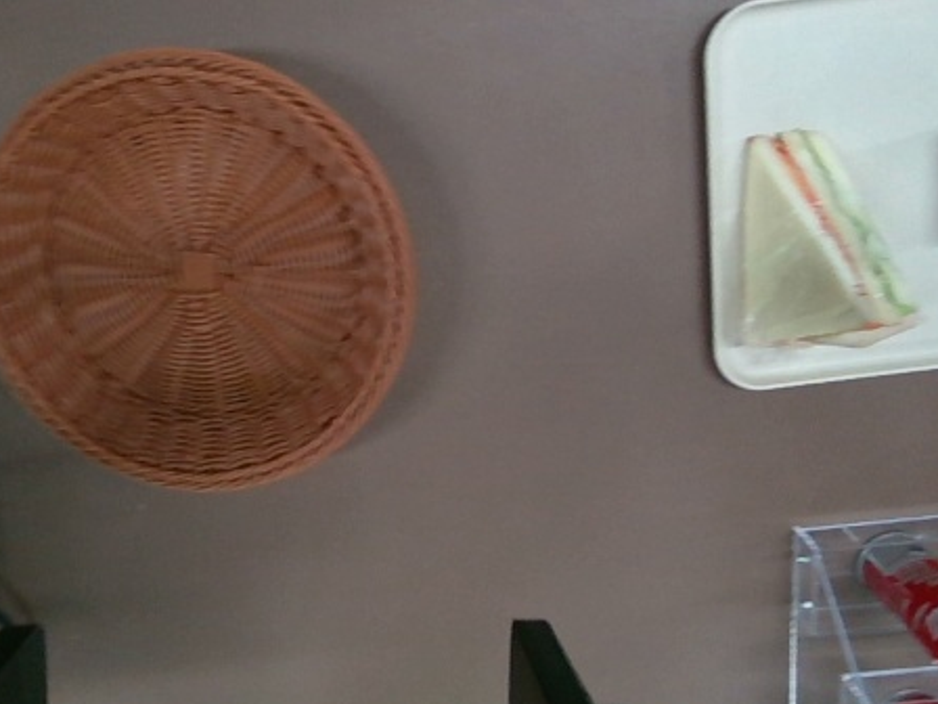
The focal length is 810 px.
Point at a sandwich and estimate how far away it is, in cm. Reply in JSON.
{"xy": [821, 242], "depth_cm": 51.1}
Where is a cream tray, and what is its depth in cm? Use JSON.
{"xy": [849, 26], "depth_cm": 52.3}
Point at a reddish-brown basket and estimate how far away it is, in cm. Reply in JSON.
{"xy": [189, 269], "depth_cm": 56.4}
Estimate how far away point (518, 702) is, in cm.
14.1
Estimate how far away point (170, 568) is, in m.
0.65
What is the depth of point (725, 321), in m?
0.58
